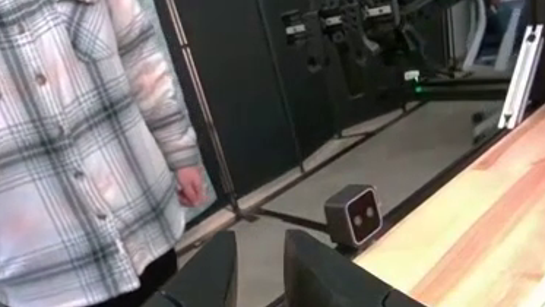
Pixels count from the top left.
Q1. is the spot at pixel (351,154) behind the spot at pixel (197,107) depth-wise
Reply YES or NO.
A1. YES

Q2. Need the farther of the spot at pixel (304,196) and the spot at pixel (383,221) from the camera.
A2. the spot at pixel (304,196)

Q3. Estimate how far from the lens the spot at pixel (347,168) is. I need it in feet.
A3. approximately 8.8 ft

Q4. How far off is the spot at pixel (238,62) from whoever took this picture (feet)?
A4. approximately 8.4 ft

Q5. How much distance separates the camera from the spot at pixel (297,154) (feet)?
A5. approximately 9.4 ft

Q6. Can you estimate how far the spot at pixel (383,221) is from the spot at pixel (347,168) (feet)?
A6. approximately 7.3 ft

